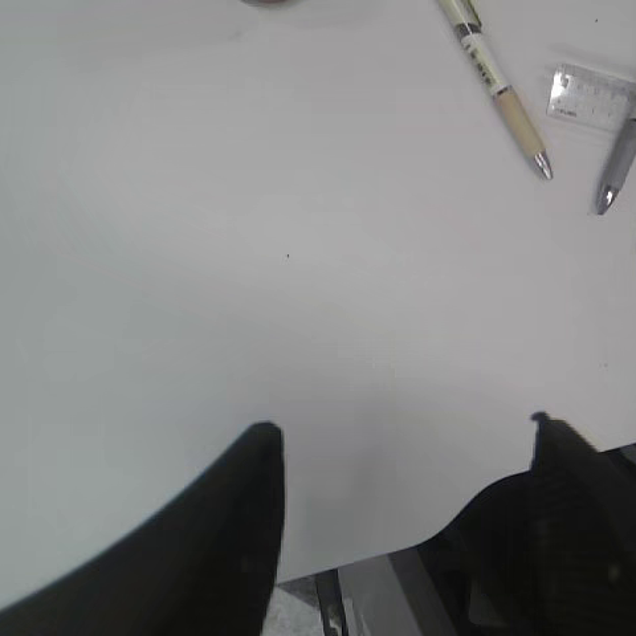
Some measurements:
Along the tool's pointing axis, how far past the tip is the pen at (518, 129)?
26.4 cm.
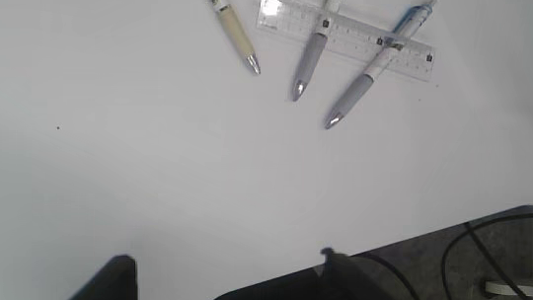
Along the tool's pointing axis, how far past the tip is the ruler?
29.0 cm.
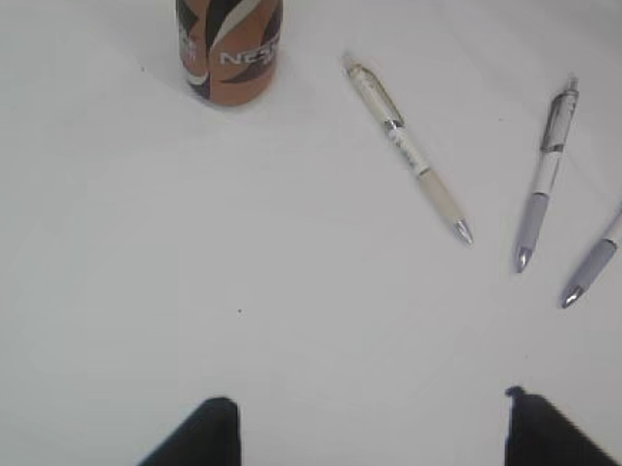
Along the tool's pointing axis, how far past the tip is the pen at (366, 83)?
37.0 cm.
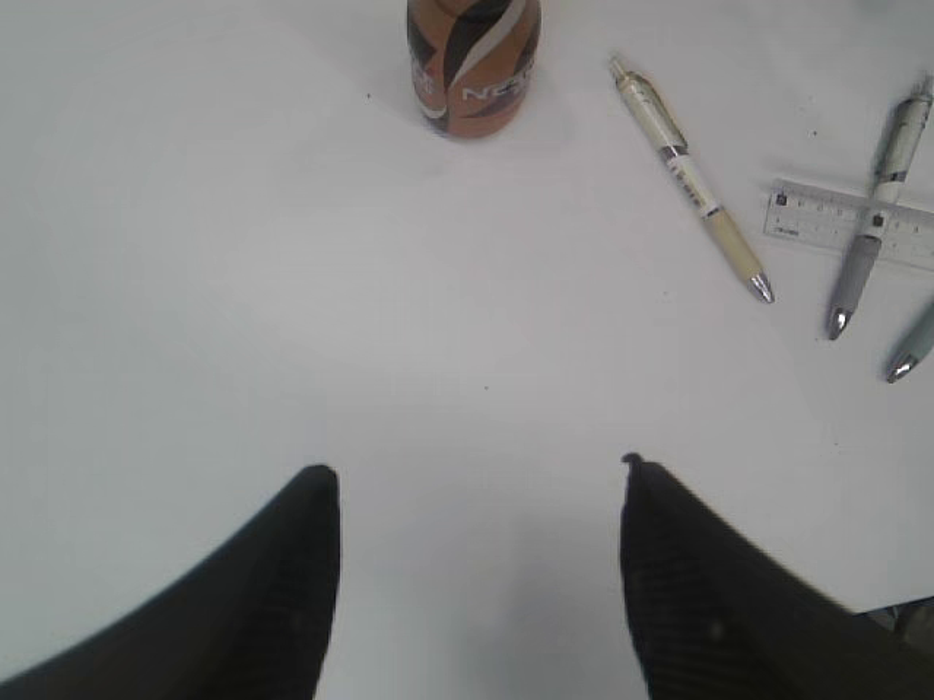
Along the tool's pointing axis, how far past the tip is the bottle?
19.9 cm.
